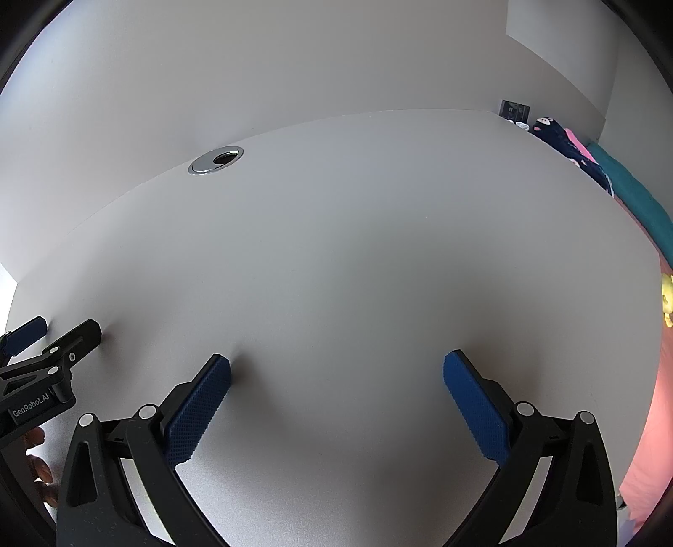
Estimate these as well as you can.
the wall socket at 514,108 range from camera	425 mm
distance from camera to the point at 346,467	87 mm
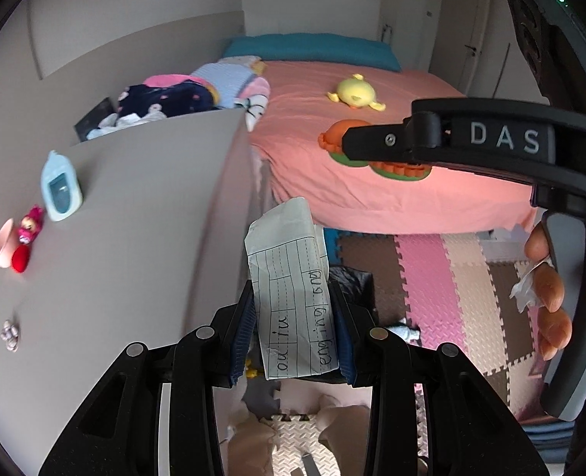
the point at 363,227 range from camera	1001 mm
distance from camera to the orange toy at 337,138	122 mm
